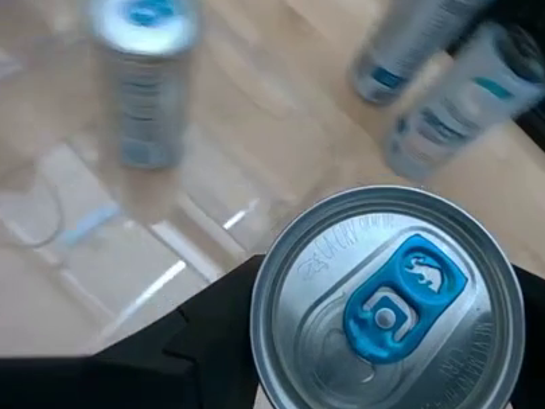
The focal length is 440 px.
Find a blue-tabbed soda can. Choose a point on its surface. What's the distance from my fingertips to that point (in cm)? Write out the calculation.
Where the fingertips would meet: pixel (378, 268), depth ≈ 10.9 cm
Blue-tabbed soda can: pixel (144, 18), depth ≈ 20.5 cm
Forward = object depth - fingertip depth = 20.5 - 10.9 = 9.6 cm
Right of the fingertips ≈ -10.1 cm
Down from the fingertips ≈ -10.2 cm
Distance = √(forward² + right² + down²) = √(9.6² + (-10.1)² + (-10.2)²) = 17.3 cm
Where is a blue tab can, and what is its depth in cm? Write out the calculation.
Pixel: (386, 302)
Opposite edges: (252, 309), (522, 309)
Size in the image = 522 - 252 = 270 px
Real size ≈ 5.0 cm
Distance from the camera = focal length · real size / size in the image = 440 · 5.0 / 270 = 8.1 cm
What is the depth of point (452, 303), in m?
0.086
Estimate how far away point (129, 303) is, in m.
0.286
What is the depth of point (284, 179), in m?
0.359
